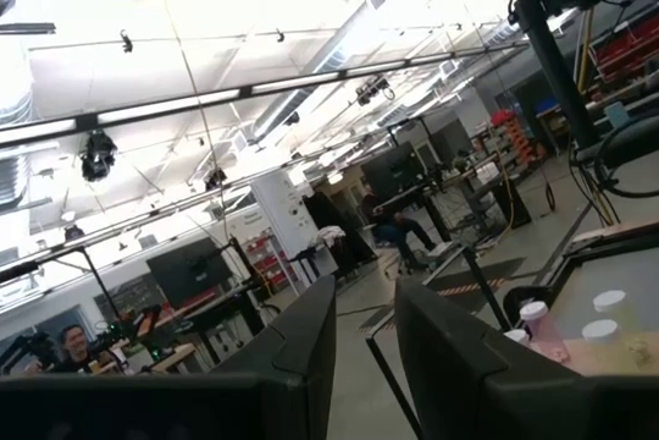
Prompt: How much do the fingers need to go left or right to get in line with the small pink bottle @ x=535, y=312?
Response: Right: 19.7 centimetres.

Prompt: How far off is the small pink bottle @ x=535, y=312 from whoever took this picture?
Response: 39.8 centimetres.

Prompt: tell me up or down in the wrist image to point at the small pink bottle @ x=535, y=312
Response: Down.

